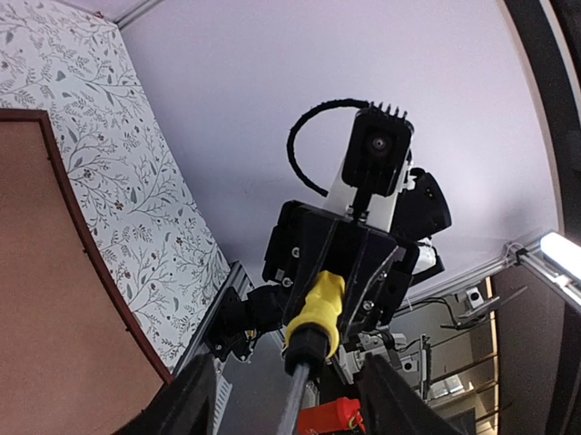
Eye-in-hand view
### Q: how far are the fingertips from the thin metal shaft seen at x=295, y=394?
It measures 0.9 in.

